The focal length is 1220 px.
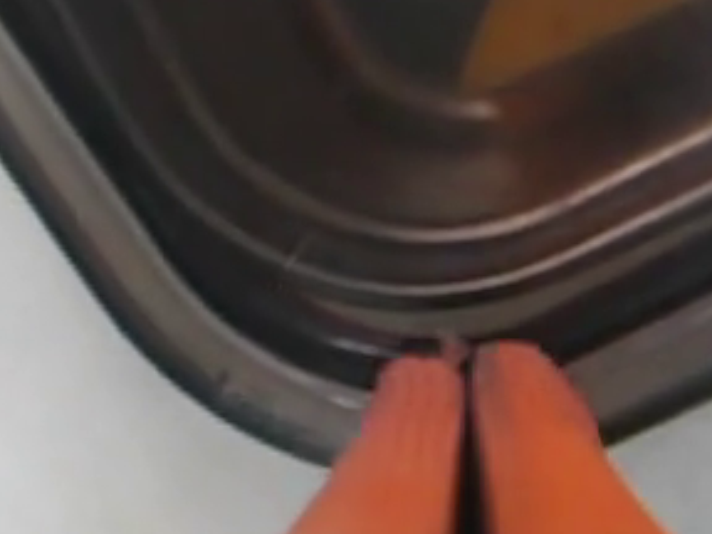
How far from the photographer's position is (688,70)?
175 mm

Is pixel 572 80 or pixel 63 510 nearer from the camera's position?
pixel 572 80

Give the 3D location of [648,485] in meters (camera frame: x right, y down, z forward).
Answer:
(0.046, 0.034, 0.193)

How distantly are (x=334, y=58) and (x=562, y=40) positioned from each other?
3.5 cm

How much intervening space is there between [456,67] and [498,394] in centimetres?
8.8

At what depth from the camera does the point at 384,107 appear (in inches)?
7.26

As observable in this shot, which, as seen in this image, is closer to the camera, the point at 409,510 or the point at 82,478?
the point at 409,510

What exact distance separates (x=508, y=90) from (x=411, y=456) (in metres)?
0.097

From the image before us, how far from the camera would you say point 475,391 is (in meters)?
0.105

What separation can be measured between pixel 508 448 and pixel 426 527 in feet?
0.041

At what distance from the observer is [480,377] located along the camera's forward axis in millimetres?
108

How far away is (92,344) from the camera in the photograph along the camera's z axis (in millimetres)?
209

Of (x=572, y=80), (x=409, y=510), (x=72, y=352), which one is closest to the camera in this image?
(x=409, y=510)

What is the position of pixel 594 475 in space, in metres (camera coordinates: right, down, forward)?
(0.018, 0.015, 0.091)

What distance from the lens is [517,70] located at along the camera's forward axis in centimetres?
18.0

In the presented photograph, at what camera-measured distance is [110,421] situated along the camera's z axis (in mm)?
211

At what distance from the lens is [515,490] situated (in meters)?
0.090

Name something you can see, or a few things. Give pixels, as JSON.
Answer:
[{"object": "lid", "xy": [270, 386]}]
